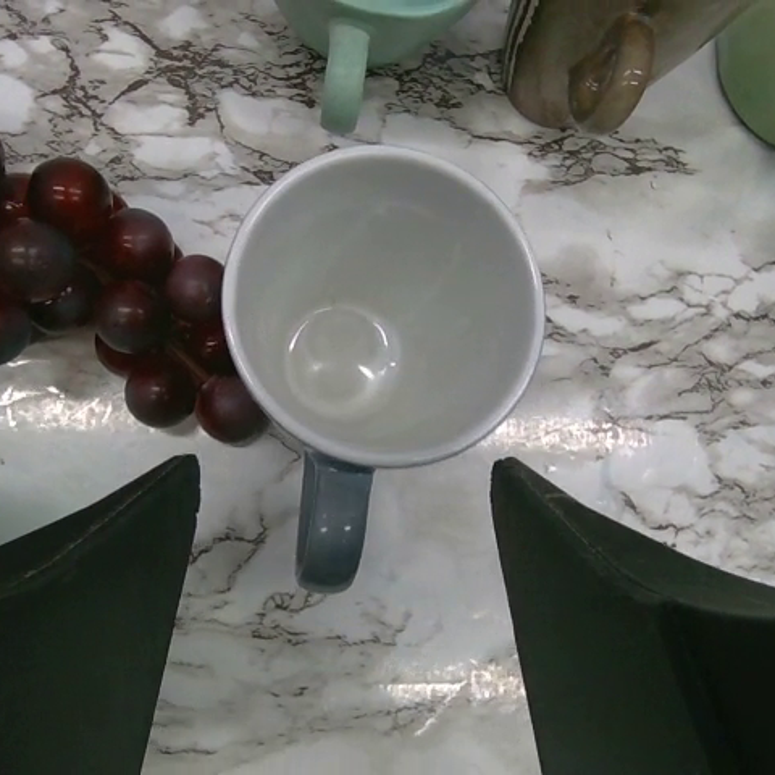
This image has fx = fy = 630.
1. Right or left: which way to slide the gripper toward the brown mug? Answer in a sentence.
With respect to the fingers, the brown mug is located on the right.
2. How far ahead of the fingertips is the brown mug, measured along the gripper's pointing direction? Answer in a sentence.
Ignoring sideways offset, the brown mug is ahead of the fingertips along the gripper's pointing direction by 11.6 cm.
